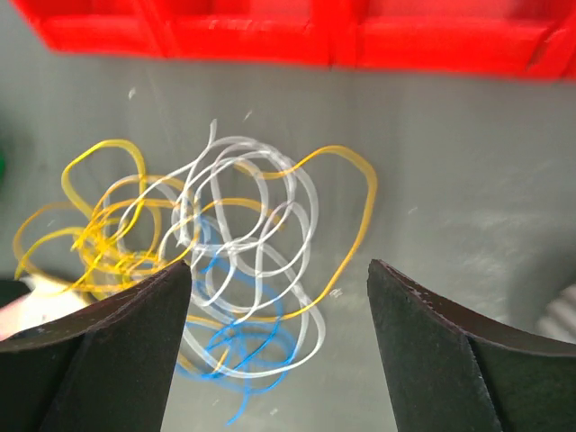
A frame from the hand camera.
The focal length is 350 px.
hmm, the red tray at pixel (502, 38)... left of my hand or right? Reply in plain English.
In the photo, the red tray at pixel (502, 38) is found to the right of the gripper.

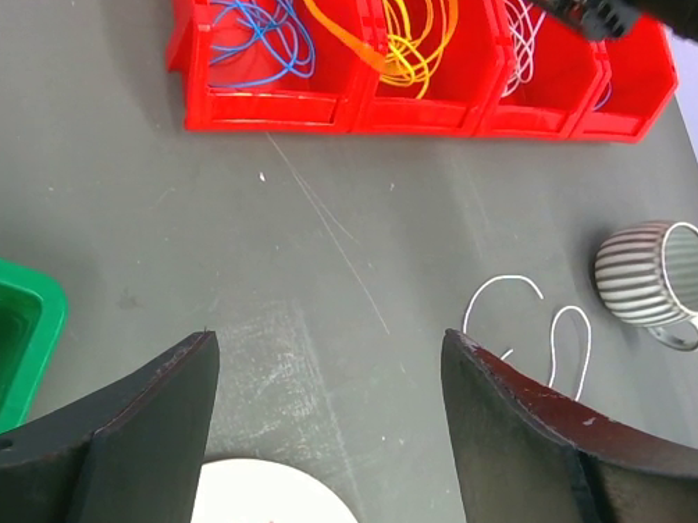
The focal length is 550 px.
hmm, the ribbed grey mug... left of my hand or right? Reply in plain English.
In the photo, the ribbed grey mug is found to the right of the gripper.

